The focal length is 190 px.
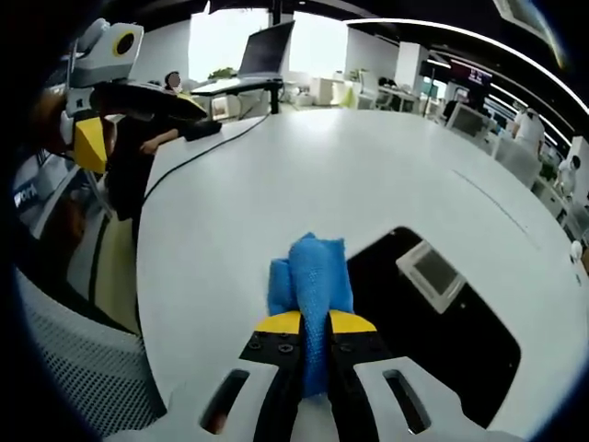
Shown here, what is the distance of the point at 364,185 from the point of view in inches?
10.01

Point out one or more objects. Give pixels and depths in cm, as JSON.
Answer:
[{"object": "cloth", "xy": [311, 276], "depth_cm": 11.6}]

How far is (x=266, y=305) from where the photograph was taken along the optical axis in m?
0.14

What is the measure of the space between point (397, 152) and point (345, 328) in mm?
381

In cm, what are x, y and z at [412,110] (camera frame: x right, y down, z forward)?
(218.4, -236.4, 306.4)

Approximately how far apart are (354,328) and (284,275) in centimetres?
5.8

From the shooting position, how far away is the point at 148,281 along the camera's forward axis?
136mm

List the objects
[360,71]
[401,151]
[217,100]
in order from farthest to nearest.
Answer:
1. [217,100]
2. [360,71]
3. [401,151]

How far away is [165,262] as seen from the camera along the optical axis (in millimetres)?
153

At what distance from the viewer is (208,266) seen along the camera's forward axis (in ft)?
0.51

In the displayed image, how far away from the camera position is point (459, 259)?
0.17m

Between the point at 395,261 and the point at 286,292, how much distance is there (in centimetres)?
10.4

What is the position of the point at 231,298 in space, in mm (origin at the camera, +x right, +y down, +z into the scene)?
(-59, 58, 138)

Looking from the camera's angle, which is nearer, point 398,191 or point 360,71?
point 398,191

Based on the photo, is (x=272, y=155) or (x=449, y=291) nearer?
(x=449, y=291)

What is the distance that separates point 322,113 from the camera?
1.775ft

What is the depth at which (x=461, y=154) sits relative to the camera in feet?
1.48

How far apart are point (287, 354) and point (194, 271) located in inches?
4.99
